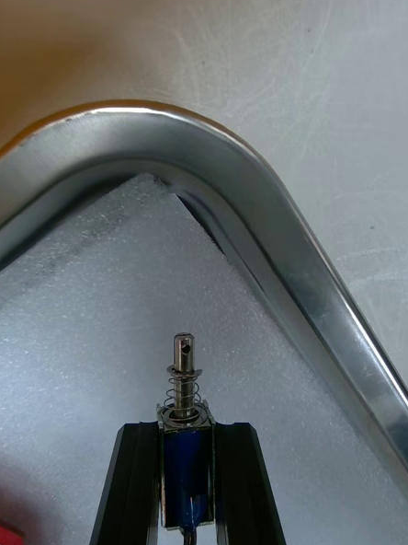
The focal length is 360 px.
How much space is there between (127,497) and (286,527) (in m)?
0.11

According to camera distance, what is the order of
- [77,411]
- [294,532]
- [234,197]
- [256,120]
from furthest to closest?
[294,532] → [77,411] → [256,120] → [234,197]

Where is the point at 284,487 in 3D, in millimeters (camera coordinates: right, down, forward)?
(31, 84, 144)

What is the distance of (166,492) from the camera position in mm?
95

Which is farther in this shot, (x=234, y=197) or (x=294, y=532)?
(x=294, y=532)

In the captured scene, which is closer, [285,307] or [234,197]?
[234,197]

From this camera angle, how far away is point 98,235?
0.10m

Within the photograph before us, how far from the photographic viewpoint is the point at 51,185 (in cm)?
7.2

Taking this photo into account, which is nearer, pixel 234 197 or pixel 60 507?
pixel 234 197

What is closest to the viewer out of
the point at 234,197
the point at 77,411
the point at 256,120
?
the point at 234,197

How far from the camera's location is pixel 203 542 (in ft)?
0.49

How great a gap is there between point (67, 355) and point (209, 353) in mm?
46

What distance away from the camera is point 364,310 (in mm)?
124

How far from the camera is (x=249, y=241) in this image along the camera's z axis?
85 millimetres

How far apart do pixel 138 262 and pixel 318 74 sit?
0.236ft

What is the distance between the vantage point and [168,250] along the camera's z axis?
0.346 feet

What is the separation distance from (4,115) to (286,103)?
0.08 m

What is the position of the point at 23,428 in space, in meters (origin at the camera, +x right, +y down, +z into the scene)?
(-0.062, 0.053, 0.121)

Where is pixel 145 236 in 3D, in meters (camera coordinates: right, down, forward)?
(-0.017, -0.010, 0.103)

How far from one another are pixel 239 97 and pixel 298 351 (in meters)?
0.08

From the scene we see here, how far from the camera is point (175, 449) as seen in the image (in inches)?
3.75

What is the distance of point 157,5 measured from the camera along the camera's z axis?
87 millimetres
